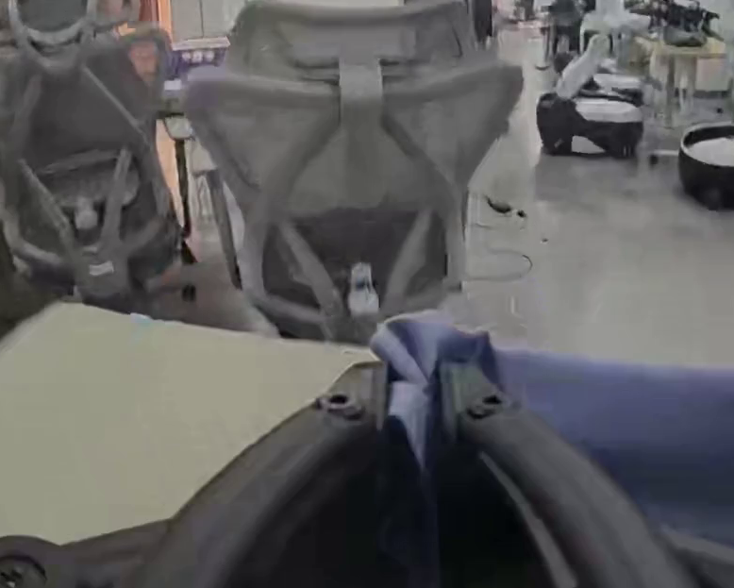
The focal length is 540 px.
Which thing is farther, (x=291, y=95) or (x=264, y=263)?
(x=264, y=263)

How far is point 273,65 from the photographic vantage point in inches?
26.50

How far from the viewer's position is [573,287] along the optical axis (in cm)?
184.1

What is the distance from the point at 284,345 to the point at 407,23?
54.7 cm

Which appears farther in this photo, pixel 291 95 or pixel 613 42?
pixel 613 42

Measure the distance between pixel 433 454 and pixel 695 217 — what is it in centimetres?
265.1

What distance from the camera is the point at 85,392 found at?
0.794m

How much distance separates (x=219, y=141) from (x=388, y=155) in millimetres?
259

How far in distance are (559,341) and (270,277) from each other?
957 mm

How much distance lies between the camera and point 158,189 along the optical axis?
128.4 centimetres

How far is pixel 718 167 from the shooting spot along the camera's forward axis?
2.134 meters

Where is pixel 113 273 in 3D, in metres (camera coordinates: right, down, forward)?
(-0.618, -0.023, 1.240)

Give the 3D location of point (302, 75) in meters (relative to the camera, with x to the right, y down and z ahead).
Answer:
(-0.090, -0.288, 0.670)

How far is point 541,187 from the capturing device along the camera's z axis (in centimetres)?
272.9

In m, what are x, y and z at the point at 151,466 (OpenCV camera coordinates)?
(-0.281, 0.241, 0.671)

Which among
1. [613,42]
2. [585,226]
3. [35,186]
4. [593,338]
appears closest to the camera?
[35,186]

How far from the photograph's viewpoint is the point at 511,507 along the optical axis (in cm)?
7.9

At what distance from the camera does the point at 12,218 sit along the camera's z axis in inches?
44.88

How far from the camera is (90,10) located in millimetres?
892

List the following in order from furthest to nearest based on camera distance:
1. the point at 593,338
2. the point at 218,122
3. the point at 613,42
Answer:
1. the point at 613,42
2. the point at 593,338
3. the point at 218,122

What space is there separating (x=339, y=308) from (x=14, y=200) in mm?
833

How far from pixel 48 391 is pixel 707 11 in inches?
103.46

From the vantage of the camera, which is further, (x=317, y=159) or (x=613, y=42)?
(x=613, y=42)
